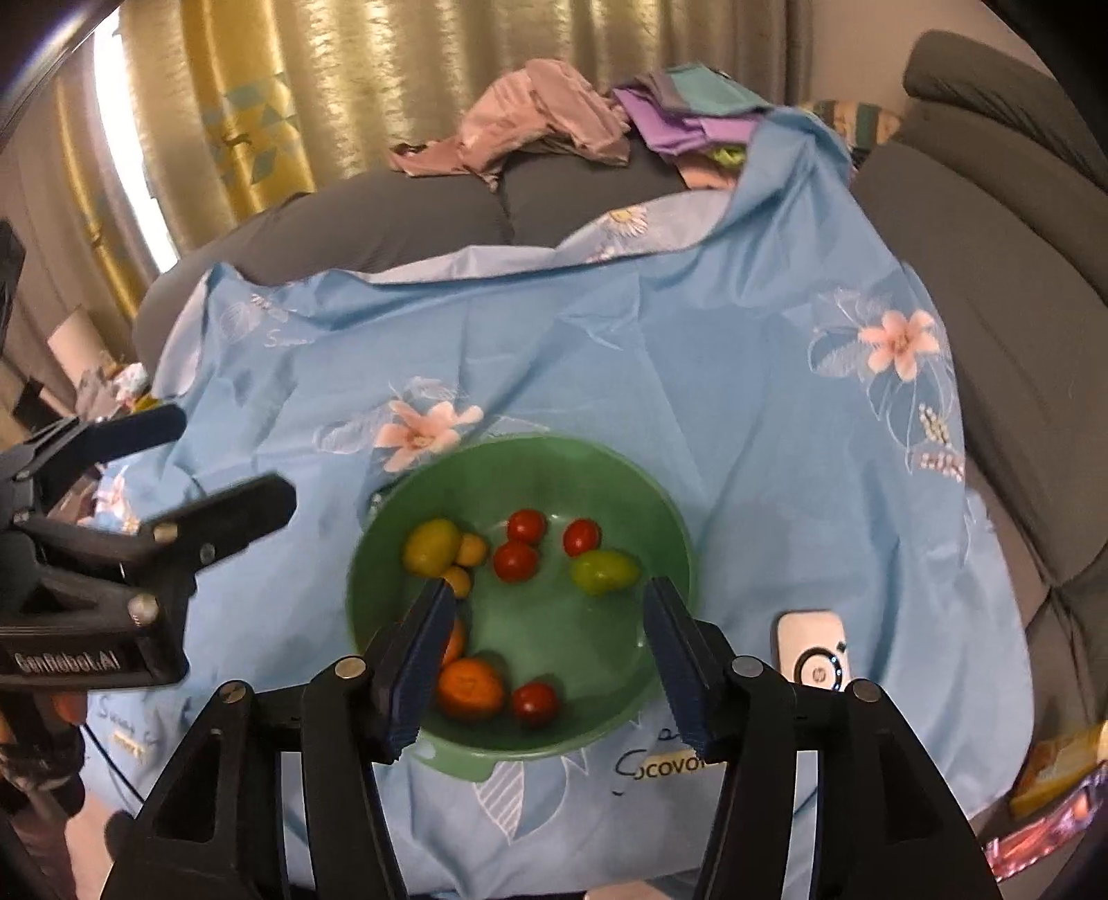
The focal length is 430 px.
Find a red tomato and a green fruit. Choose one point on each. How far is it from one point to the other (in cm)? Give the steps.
Red tomato: pixel (513, 561), depth ≈ 29.3 cm
Green fruit: pixel (597, 573), depth ≈ 27.5 cm
Gap across the image ≈ 5.7 cm
Depth gap = 29.3 − 27.5 = 1.8 cm
Total distance = √(gap across the image² + depth gap²) = √(5.7² + 1.8²) = 6.0 cm
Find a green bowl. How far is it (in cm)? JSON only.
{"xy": [544, 629], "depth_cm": 27.9}
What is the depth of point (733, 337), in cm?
47.7
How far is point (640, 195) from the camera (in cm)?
52.4
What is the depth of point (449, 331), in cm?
51.2
